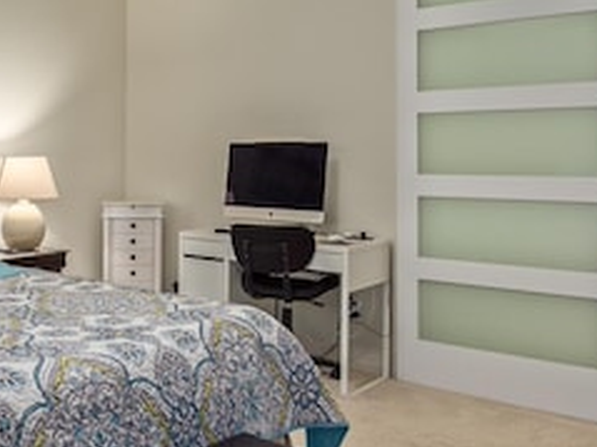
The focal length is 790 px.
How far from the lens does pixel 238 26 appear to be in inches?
188

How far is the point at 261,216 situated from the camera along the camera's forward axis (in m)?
4.58

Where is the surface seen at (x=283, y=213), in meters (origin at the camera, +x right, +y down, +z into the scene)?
(-0.10, -0.06, 4.48)

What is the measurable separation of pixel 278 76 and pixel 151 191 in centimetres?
119

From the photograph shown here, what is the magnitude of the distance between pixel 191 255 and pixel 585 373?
2007mm

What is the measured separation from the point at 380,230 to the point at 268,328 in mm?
2068

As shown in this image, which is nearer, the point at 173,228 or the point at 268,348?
the point at 268,348

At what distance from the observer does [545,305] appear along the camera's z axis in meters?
4.08

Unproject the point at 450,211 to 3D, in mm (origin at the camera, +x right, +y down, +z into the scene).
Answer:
(726, -77, 4274)

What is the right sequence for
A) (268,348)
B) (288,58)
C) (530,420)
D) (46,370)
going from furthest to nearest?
(288,58)
(530,420)
(268,348)
(46,370)

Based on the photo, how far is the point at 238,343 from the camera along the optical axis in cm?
232

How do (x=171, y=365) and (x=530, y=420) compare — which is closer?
(x=171, y=365)

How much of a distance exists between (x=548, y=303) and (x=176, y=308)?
2.20 metres

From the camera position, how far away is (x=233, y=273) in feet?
15.3

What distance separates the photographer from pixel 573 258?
3997mm

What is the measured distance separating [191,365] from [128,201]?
3.27 meters

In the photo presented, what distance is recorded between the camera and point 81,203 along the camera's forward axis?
4918 mm

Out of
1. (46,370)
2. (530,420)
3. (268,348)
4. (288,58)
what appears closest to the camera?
(46,370)

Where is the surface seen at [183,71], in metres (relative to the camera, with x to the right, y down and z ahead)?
(-0.74, -0.98, 5.00)

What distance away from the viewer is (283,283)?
4.11 m

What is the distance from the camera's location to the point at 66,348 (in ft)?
6.38

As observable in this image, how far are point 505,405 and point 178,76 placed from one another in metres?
2.61
